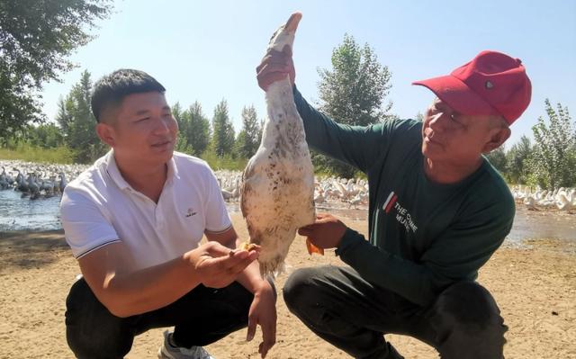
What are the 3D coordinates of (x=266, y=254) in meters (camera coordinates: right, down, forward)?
(-0.13, 0.44, 2.51)

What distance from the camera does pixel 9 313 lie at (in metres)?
3.94

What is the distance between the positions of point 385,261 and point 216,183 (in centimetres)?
123

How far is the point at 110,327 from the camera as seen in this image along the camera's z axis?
2.39 m

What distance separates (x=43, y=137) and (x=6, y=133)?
36.9 metres

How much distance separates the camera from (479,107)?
2.33 meters

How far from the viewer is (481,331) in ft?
7.31

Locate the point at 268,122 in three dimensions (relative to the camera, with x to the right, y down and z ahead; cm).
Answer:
(-11, -32, 237)

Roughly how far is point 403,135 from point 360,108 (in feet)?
68.1

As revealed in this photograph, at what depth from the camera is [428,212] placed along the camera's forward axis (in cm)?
259

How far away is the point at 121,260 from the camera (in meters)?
2.17

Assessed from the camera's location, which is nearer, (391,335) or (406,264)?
(406,264)

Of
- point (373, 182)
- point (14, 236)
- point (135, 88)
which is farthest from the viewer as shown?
point (14, 236)

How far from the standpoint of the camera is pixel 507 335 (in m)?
3.75

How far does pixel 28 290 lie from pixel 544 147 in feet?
76.6

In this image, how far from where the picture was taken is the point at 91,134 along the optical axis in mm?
37562

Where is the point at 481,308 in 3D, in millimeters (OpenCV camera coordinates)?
(1031, 688, 2254)

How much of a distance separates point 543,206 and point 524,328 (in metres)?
14.4

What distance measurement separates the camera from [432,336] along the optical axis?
254 cm

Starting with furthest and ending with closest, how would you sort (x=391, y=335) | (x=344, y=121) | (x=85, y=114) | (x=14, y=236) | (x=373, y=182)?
1. (x=85, y=114)
2. (x=344, y=121)
3. (x=14, y=236)
4. (x=391, y=335)
5. (x=373, y=182)

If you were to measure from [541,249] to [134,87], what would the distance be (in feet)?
28.1

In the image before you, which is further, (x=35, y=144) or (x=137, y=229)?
(x=35, y=144)

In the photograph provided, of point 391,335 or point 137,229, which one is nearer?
point 137,229
